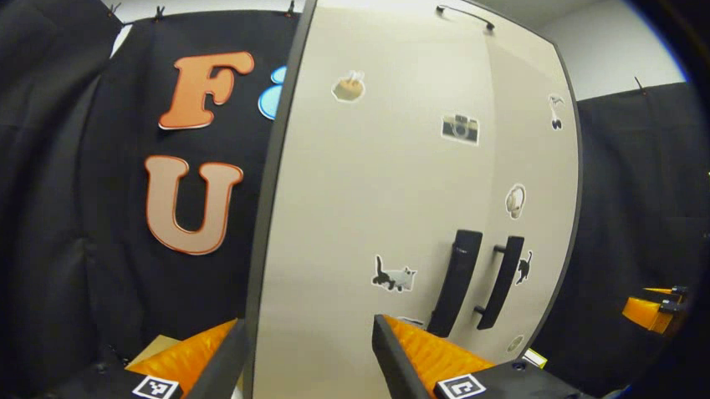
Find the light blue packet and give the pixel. not in this picture
